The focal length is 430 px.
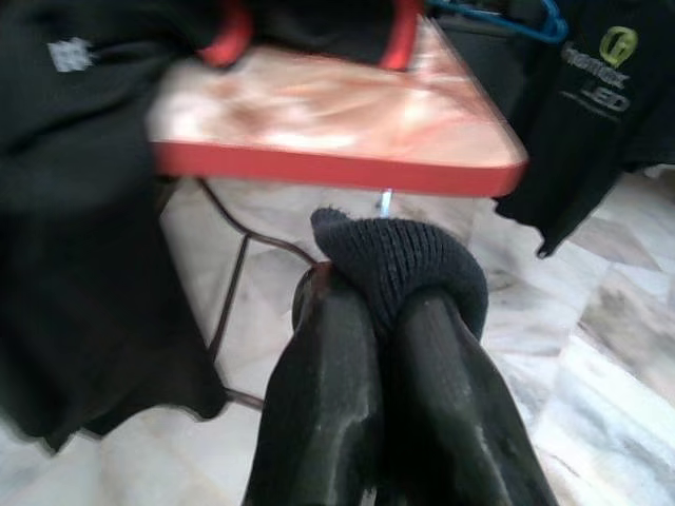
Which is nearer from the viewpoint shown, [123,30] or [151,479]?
[123,30]

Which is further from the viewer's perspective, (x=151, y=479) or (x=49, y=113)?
(x=151, y=479)

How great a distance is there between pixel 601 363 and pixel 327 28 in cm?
108.4

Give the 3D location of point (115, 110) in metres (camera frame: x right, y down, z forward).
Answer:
(-0.109, -0.068, 0.204)

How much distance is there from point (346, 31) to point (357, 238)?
0.901ft

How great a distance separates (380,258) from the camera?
0.072 meters

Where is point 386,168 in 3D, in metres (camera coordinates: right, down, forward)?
(0.020, -0.040, 0.205)

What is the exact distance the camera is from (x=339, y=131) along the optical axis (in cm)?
22.2

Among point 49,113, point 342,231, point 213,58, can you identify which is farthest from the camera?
point 213,58

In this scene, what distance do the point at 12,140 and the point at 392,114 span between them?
0.183 m

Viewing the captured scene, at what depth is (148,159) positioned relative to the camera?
18.9cm

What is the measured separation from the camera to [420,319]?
0.220 ft

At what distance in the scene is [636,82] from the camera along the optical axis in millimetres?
846

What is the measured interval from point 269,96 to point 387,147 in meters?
0.079

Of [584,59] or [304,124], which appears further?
[584,59]

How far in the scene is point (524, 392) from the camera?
38.27 inches

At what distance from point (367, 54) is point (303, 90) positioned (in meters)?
0.075

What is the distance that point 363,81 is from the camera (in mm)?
283

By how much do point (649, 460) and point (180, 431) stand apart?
950mm

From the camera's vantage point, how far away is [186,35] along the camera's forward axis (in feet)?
0.835

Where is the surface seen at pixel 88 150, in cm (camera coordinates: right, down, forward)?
(-10.9, -4.4, 18.2)

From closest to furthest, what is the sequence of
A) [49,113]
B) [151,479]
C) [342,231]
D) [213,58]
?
[342,231], [49,113], [213,58], [151,479]

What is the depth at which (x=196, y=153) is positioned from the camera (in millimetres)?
195
